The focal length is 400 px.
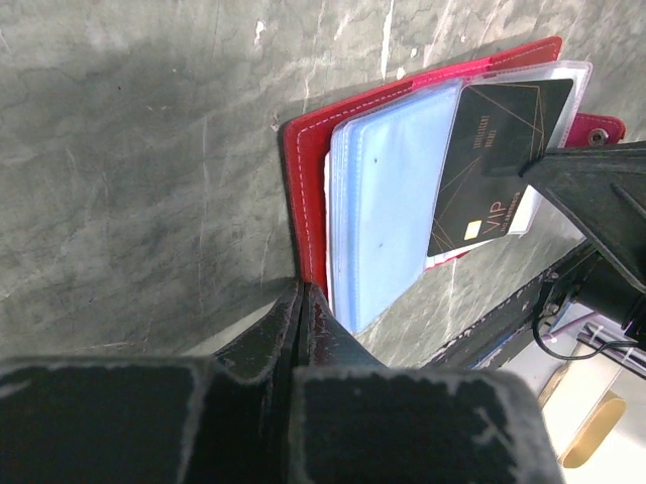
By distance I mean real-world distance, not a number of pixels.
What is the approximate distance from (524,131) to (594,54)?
116 mm

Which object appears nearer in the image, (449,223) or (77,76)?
(77,76)

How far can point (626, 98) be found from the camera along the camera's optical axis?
309mm

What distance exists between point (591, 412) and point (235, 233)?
962 millimetres

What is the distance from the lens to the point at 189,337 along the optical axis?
5.23 inches

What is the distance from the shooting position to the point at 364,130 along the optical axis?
120mm

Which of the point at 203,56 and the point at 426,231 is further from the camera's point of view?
the point at 426,231

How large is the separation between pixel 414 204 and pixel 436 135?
0.03 meters

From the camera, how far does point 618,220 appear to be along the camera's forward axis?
179 mm

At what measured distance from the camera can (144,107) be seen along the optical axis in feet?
0.30

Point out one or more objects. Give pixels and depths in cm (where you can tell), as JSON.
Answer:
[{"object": "red cover", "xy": [309, 192], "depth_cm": 13.0}, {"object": "clear sleeves", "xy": [500, 156]}]

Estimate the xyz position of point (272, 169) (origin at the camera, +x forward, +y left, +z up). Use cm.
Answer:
(12.4, 1.6, 2.3)

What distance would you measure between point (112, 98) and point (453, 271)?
21.0 centimetres

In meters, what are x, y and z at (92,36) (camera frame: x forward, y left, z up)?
(0.080, 0.047, 0.043)

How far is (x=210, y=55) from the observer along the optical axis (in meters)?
0.10

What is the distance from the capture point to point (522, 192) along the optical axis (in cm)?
20.1

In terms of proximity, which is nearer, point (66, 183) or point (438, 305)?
point (66, 183)

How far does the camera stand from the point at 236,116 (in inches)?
4.24
